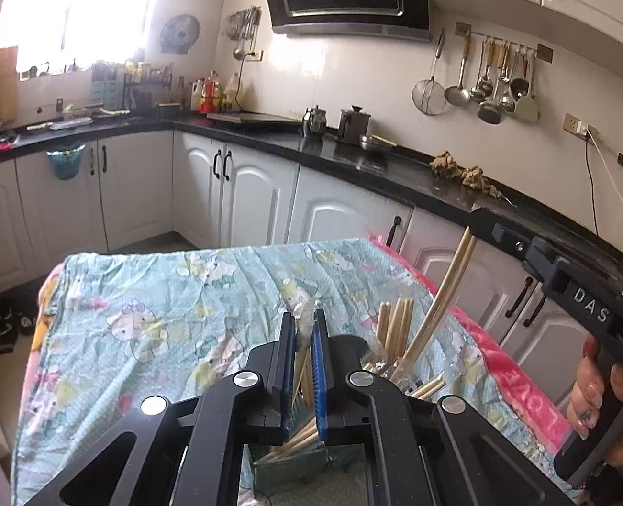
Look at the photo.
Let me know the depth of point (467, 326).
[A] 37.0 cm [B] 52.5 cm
B
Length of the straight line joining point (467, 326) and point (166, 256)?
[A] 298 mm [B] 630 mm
B
